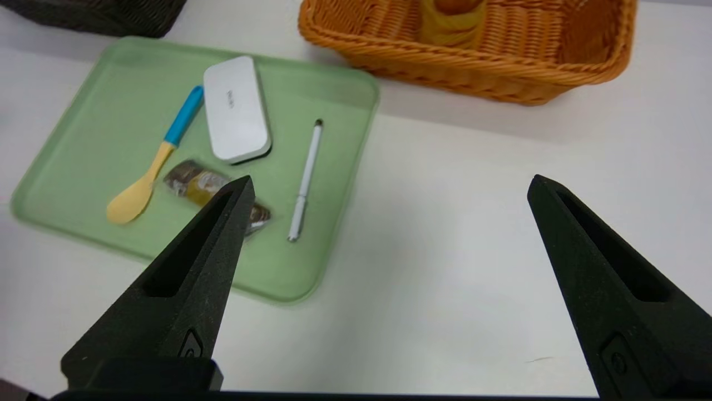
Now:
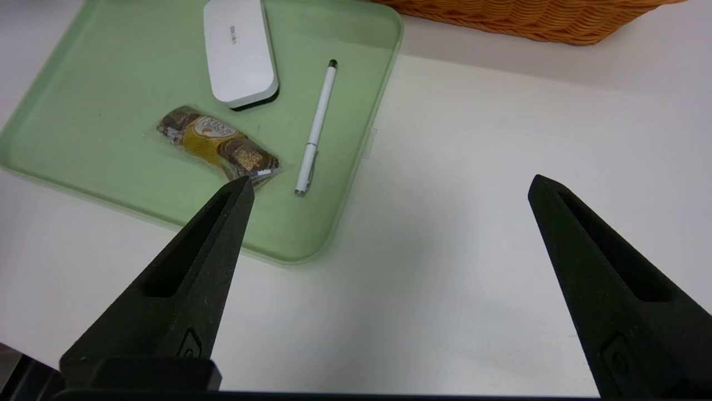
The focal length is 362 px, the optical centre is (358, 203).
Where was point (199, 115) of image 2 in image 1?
[201, 169]
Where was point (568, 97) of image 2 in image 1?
[521, 151]
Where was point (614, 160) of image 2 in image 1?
hidden
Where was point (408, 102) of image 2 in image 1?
[385, 156]
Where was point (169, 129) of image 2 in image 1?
[175, 182]
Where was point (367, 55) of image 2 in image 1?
[349, 115]
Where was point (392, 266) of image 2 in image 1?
[374, 303]
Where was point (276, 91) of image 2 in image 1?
[269, 148]
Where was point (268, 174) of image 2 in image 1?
[261, 225]
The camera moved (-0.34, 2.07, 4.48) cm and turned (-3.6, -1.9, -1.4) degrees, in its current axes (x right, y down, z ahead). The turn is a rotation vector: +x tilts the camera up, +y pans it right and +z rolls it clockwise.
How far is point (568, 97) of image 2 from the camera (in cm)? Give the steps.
In image 1: (521, 151)
Lens distortion: small
Without the rotation = (521, 151) rotated by (3.6, 1.9, 1.4) degrees = (539, 131)
Parallax in y = 131 − 97 = 34 px
Pixels from centre = 131 − 203 = -72 px
Depth = (focal length × move down − pixels from centre × move ahead) / parallax = (362 × 2.07 − (-72) × 4.48) / 34 = (749.34 − (-322.56)) / 34 = 1071.9 / 34 = 31.5 cm
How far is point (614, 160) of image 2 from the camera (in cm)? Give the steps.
In image 1: hidden, so can't triangulate
Depth by eye ≈ 28.7 cm
